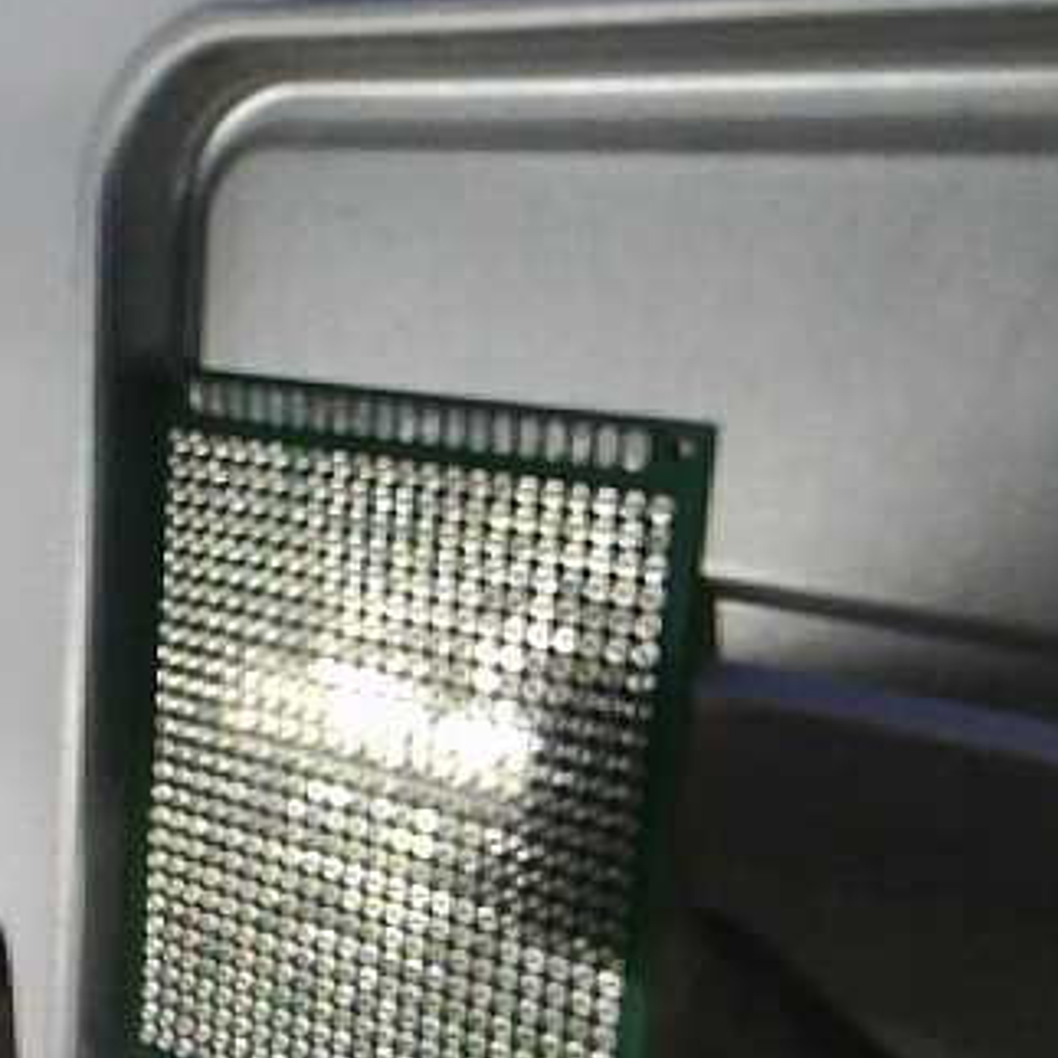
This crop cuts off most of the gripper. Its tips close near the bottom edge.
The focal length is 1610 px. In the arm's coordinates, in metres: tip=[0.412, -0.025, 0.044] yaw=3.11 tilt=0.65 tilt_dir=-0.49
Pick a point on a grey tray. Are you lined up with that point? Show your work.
Grey tray: pixel (981, 234)
Where the gripper would land if it went straight down: (561, 927)
Error right in the image ≈ 0.034 m
Error up in the image ≈ 0.057 m
Image right, in the arm's axes = (cos(yaw), sin(yaw)) = (cos(3.11), sin(3.11)) = (-1.000, 0.032)
Image up, in the arm's axes = (-sin(yaw), cos(yaw)) = (-0.032, -1.000)
Move = error right × image right + error up × image up = 0.034 × (-1.000, 0.032) + 0.057 × (-0.032, -1.000) = (-0.036, -0.056) m
Goal = tip + move = (0.412, -0.025) + (-0.036, -0.056) = (0.376, -0.081) m
Length of the move = √((-0.036)² + (-0.056)²) = 0.067 m
Lined up (within 0.02 m)? 0.067 ≥ 0.02, so no
